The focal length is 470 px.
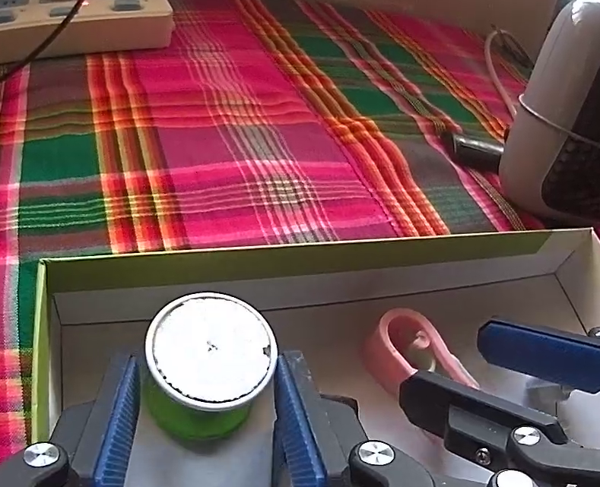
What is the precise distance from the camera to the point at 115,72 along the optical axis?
0.809 feet

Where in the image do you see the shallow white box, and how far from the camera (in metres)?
(580, 276), 0.210 metres

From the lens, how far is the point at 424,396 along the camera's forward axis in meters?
0.133

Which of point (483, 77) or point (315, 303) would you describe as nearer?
point (315, 303)

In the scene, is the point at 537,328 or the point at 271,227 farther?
the point at 271,227

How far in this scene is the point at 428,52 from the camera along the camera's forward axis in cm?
39.9

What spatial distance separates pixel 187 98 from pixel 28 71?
0.332 feet

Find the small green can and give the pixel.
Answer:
(200,416)

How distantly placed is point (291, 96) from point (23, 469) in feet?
0.819

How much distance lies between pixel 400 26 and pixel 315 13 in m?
0.095

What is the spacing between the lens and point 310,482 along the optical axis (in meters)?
0.077

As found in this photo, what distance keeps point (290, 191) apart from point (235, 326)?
0.101 m

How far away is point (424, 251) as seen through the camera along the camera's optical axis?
16.6 cm

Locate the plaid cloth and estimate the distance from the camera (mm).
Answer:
[131, 154], 200 mm

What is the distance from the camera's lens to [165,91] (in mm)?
242

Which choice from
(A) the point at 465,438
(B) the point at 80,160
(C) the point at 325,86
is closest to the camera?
(A) the point at 465,438

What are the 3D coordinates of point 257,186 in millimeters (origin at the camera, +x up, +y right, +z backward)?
(25, -19, -206)

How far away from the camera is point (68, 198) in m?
0.174

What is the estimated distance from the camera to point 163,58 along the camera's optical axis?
27.0cm

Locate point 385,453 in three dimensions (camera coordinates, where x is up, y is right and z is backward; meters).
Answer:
(-0.039, 0.017, -0.081)
